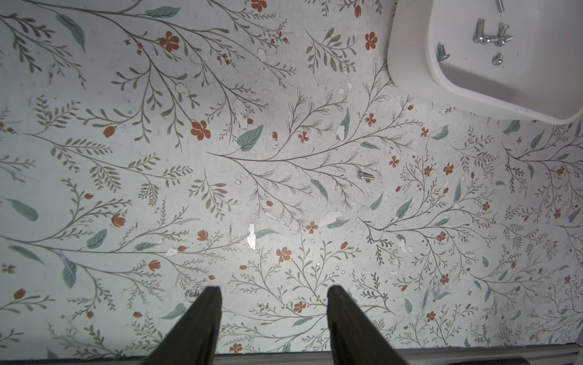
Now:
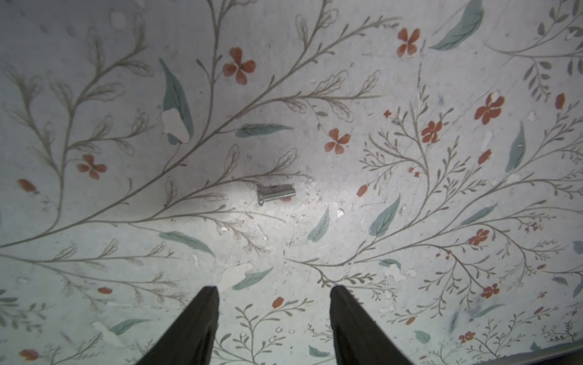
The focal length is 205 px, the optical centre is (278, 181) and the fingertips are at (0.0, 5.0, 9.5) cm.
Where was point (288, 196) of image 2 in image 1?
[369, 180]
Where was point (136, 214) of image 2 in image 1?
[307, 165]
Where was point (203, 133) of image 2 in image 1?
[349, 139]
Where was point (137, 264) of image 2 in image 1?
[292, 193]
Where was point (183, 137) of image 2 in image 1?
[341, 138]
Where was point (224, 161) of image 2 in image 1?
[351, 153]
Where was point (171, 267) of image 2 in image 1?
[306, 200]
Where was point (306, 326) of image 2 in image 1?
[351, 271]
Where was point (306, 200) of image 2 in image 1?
[375, 185]
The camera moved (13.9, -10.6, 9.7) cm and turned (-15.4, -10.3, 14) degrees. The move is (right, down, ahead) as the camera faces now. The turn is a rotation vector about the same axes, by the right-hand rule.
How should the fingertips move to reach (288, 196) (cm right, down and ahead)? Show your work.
In image 1: (369, 180)
Lens distortion: small
Corrected for the turn = (369, 180) rotated by (15.4, 10.3, -14) degrees = (413, 89)
Shift in x = 413 - 288 = 125 px
Pixels from centre = 413 - 278 = 135 px
Depth = (focal length * move right - pixels from centre * move ahead) / shift = (205 * 13.9 - 135 * 9.7) / 125 = (2849.5 - 1309.5) / 125 = 1540 / 125 = 12.3 cm
Right of the camera = (x - centre x) * depth / focal length = (288 - 278) * 12.3 / 205 = 0.6 cm
Down from the camera = (y - centre y) * depth / focal length = (196 - 181) * 12.3 / 205 = 0.9 cm
Offset = (right, down, depth) - fingertips = (0.6, 0.9, 12.3) - (0.0, 5.0, 9.5) = (0.6, -4.1, 2.8) cm
Between the fingers? no
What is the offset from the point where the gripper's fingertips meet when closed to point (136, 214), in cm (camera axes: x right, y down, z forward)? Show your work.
In image 1: (307, 165)
Lens distortion: small
Corrected for the turn = (307, 165) rotated by (15.4, 10.3, -14) degrees = (337, 93)
Shift in x = 337 - 136 = 201 px
Pixels from centre = 337 - 278 = 59 px
Depth = (focal length * move right - pixels from centre * move ahead) / shift = (205 * 13.9 - 59 * 9.7) / 201 = (2849.5 - 572.3) / 201 = 2277.2 / 201 = 11.3 cm
Right of the camera = (x - centre x) * depth / focal length = (136 - 278) * 11.3 / 205 = -7.8 cm
Down from the camera = (y - centre y) * depth / focal length = (214 - 181) * 11.3 / 205 = 1.8 cm
Offset = (right, down, depth) - fingertips = (-7.8, 1.8, 11.3) - (0.0, 5.0, 9.5) = (-7.8, -3.2, 1.8) cm
Between the fingers? no
